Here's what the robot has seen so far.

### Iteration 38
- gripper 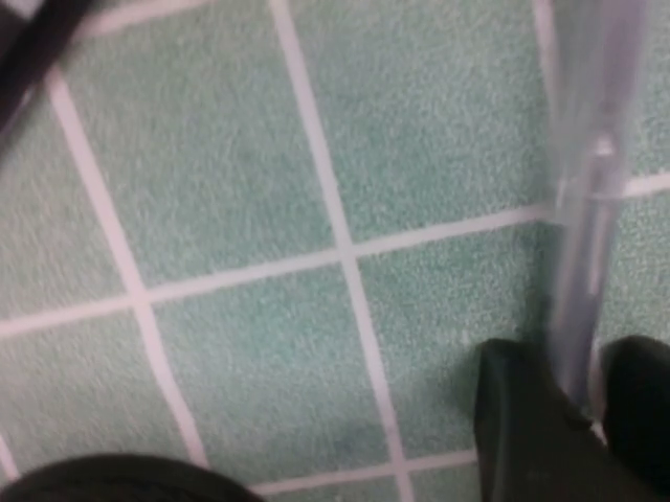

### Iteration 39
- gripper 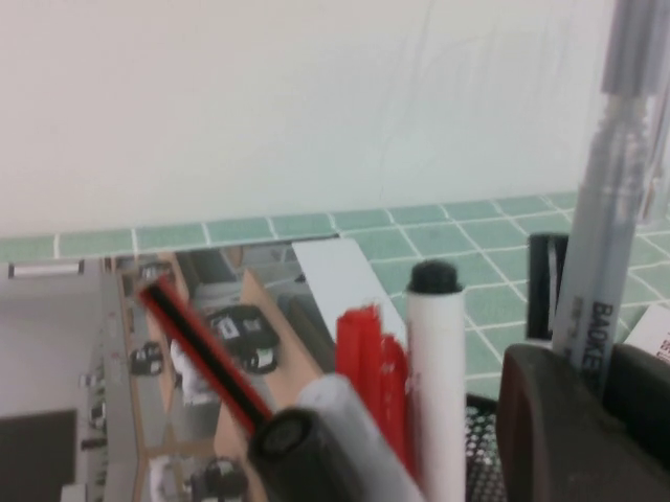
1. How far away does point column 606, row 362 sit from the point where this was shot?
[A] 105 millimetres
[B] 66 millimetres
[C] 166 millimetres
[A] 105 millimetres
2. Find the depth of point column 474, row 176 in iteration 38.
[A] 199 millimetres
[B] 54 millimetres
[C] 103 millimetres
[C] 103 millimetres
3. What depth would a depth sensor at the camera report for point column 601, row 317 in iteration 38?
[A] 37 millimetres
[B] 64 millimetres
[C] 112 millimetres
[C] 112 millimetres
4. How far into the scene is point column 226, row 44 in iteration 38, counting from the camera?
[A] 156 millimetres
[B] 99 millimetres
[B] 99 millimetres
